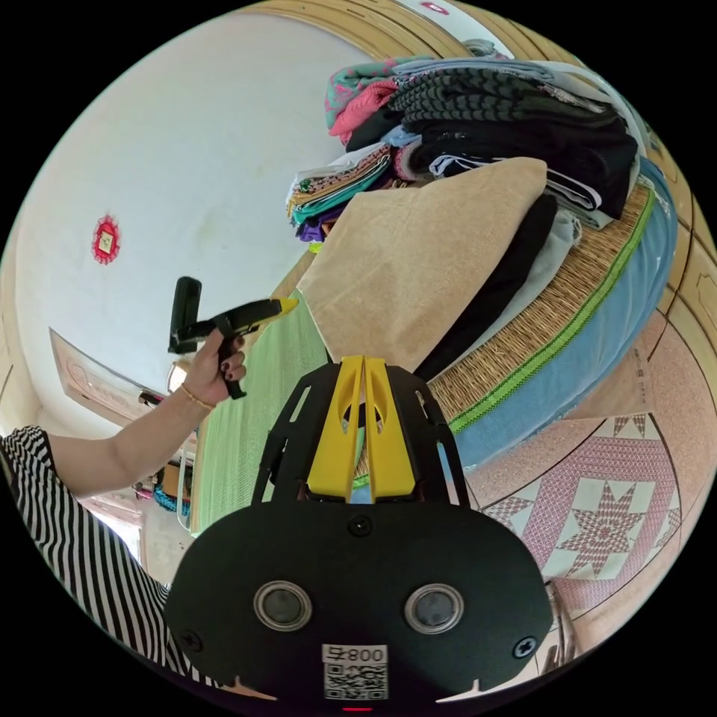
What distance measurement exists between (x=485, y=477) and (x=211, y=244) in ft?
5.58

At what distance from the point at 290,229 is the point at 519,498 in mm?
1596

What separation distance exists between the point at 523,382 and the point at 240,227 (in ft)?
4.34

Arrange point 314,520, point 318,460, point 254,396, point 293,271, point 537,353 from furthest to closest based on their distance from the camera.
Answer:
point 293,271, point 254,396, point 537,353, point 318,460, point 314,520

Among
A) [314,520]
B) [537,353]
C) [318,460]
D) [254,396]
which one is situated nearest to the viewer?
[314,520]

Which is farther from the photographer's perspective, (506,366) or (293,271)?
(293,271)

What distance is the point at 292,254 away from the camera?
3.546ft

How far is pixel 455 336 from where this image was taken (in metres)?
0.23

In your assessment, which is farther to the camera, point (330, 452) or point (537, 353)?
point (537, 353)

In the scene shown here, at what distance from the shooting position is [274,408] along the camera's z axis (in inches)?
23.00

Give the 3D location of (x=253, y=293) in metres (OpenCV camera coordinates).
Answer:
(-0.669, -0.435, 1.159)

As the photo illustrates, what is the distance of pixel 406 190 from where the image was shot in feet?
1.05

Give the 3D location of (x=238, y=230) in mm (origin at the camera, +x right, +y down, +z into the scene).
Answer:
(-669, -723, 891)

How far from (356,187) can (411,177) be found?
19.3cm

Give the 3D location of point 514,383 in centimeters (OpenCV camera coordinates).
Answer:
(16.4, 2.1, 19.1)

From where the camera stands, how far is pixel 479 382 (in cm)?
21.7

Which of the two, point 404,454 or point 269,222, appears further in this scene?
point 269,222

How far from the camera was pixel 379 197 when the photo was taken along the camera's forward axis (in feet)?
1.22

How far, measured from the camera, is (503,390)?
0.20 metres

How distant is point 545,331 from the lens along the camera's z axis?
175 mm

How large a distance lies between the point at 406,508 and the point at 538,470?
2.720ft

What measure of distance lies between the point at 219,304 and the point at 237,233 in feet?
1.50

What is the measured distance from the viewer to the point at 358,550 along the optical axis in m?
0.04
